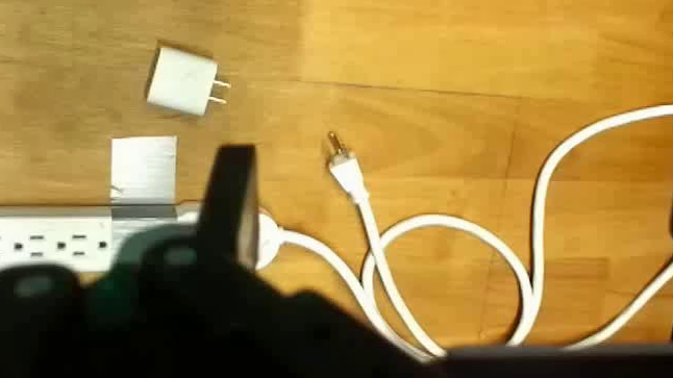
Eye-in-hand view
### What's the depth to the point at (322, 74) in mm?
601

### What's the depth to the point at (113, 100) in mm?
563

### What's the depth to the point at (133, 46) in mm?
556

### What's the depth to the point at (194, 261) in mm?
108

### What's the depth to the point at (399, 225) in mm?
655

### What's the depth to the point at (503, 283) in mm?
707

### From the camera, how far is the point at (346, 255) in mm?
655

